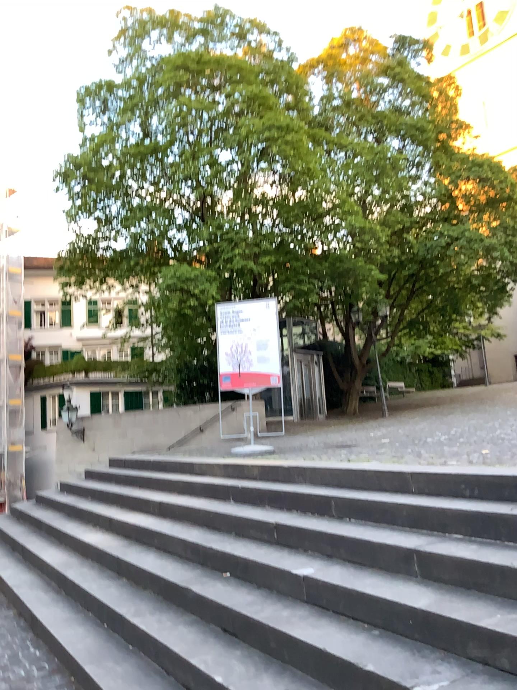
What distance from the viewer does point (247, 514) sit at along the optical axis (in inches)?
172

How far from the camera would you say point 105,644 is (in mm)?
3500

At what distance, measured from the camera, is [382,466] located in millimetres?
4148

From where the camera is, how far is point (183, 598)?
3.60 m

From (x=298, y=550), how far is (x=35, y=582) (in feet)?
8.33

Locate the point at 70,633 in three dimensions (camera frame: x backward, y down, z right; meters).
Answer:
(-3.73, 1.93, -1.22)

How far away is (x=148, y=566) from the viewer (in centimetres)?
415

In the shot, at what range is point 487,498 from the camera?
10.7 ft

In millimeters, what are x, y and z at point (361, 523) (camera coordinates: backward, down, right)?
(-3484, 1127, 630)

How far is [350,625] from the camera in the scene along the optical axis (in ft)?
8.70

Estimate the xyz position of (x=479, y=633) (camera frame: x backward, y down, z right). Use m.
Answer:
(-2.20, 1.14, 0.85)

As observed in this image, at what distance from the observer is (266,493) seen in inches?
184

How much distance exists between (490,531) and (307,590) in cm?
100

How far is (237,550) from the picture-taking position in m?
3.79
